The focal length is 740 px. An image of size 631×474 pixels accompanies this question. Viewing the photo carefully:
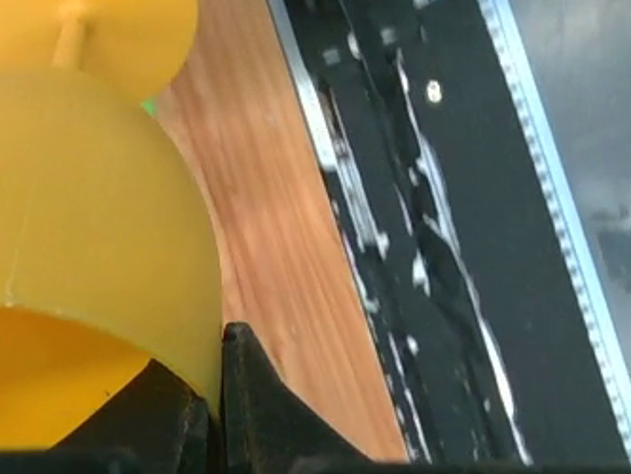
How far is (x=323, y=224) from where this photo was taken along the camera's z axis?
1.483 ft

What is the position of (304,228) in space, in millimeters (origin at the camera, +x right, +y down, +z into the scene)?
(-8, -5, 453)

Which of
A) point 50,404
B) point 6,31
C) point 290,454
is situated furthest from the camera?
point 6,31

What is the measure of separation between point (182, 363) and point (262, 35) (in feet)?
1.24

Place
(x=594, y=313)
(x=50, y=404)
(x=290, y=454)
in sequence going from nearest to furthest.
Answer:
(x=290, y=454) → (x=50, y=404) → (x=594, y=313)

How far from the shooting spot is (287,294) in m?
0.46

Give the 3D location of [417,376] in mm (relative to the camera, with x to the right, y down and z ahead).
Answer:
(59, 82, 449)

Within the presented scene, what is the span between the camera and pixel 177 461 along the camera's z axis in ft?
0.25

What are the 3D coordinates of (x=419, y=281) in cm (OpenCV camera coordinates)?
(6.0, 2.6, 44.7)

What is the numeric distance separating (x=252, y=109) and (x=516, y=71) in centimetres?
15.3

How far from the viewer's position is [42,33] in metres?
0.21

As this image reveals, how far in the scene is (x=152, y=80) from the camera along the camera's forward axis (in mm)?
224

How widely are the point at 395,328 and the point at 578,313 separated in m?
0.10

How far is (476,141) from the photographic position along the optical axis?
0.44 meters

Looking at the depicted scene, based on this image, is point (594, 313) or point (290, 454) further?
point (594, 313)

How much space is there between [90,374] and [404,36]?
34.1 centimetres

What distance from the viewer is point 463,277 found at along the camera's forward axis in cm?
44.3

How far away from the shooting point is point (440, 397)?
44.8 centimetres

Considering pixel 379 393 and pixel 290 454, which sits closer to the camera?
pixel 290 454

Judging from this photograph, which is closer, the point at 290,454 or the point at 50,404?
the point at 290,454

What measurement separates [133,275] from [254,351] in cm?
2.8

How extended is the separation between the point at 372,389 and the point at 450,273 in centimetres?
8.3

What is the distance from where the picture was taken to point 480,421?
1.465ft
